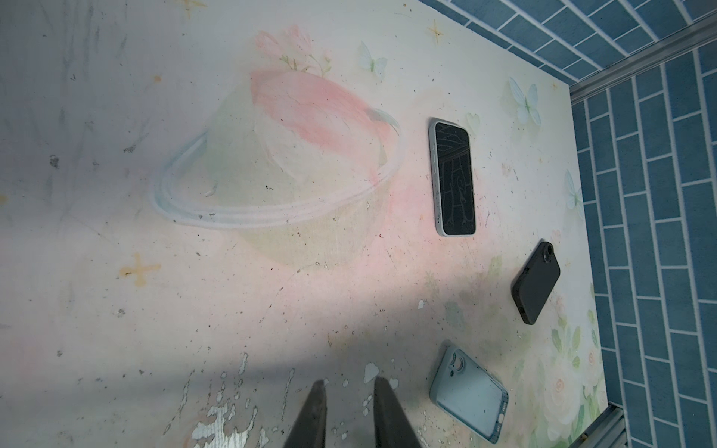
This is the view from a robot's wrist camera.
In this image, the depth of the spot at (286,212) is roughly 24.6 centimetres.
The distance between the camera and the spot at (87,151) comes out to 18.0 centimetres.
The spot at (87,151) and the spot at (592,193) are 92.3 centimetres apart.
The camera's distance to the spot at (445,96) is greater than its distance to the spot at (284,268) by 14.0 centimetres.
The spot at (206,155) has a depth from the camera of 21.6 centimetres.
Measured point to point, the spot at (286,212) and the spot at (284,268) are 5.1 centimetres apart.
